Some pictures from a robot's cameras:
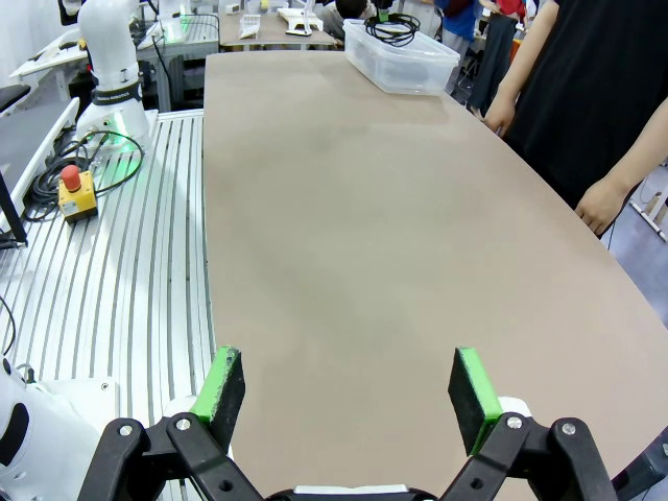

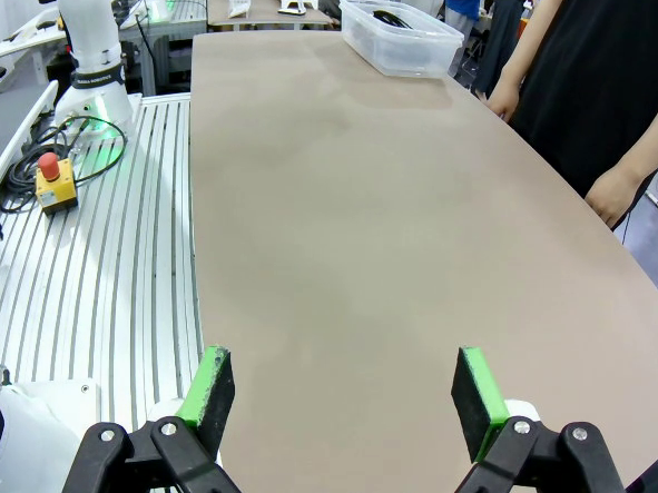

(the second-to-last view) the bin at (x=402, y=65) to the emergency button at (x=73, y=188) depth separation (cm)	18
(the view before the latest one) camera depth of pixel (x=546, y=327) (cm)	39
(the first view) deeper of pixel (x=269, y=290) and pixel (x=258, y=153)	pixel (x=258, y=153)
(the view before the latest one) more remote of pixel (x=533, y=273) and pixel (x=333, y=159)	pixel (x=333, y=159)
